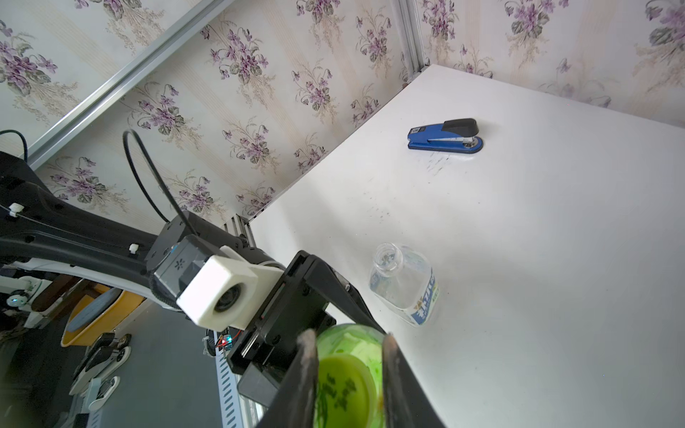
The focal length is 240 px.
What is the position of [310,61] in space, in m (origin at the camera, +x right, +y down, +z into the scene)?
(-0.093, -0.375, 0.640)

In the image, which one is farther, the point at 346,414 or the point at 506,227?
the point at 506,227

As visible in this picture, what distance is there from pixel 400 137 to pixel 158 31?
0.55 metres

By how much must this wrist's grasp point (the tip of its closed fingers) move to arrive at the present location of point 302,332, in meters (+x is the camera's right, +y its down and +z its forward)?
(-0.036, 0.043, 0.105)

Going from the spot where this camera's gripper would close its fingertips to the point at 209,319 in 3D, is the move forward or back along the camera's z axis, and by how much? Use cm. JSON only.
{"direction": "forward", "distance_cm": 3.2}

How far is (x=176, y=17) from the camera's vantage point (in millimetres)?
472

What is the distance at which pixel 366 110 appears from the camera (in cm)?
79.8

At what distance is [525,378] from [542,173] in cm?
30.5

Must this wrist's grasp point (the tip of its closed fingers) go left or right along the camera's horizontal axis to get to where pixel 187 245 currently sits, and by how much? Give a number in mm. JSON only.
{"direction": "left", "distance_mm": 92}

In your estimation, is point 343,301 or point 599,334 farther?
point 599,334

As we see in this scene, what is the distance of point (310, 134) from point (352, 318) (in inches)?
25.62

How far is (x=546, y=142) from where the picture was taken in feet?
1.43

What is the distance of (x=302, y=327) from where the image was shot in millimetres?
199

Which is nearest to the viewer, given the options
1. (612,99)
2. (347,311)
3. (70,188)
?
(347,311)

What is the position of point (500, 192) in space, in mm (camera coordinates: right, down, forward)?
(276, -34, 427)

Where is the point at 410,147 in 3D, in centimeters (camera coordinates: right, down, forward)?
(15.5, -14.4, 57.2)

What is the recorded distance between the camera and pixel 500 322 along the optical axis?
332 mm

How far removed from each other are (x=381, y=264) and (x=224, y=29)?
0.59 metres

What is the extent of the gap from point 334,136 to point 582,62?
0.58 metres

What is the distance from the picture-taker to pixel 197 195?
2.205ft

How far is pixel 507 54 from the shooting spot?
1.754 feet

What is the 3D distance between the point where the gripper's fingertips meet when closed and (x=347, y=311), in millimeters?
83

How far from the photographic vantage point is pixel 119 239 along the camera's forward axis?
0.822 ft

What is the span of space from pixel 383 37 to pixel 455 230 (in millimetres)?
581

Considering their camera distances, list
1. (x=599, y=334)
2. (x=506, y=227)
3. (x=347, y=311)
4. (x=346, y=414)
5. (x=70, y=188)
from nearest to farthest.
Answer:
(x=346, y=414) → (x=347, y=311) → (x=599, y=334) → (x=506, y=227) → (x=70, y=188)

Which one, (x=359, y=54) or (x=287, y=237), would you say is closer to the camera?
(x=287, y=237)

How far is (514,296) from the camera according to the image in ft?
1.12
